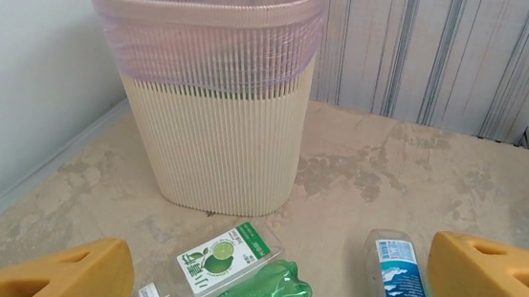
Is the lime label at pixel (221, 258) inside a full-height crop that spans from the image's left edge to the gripper?
[A] no
[B] yes
-> B
When listing objects in order starting from the image's right edge, does the lime label at pixel (221, 258) come after or before the gripper?
[A] after
[B] before
-> A
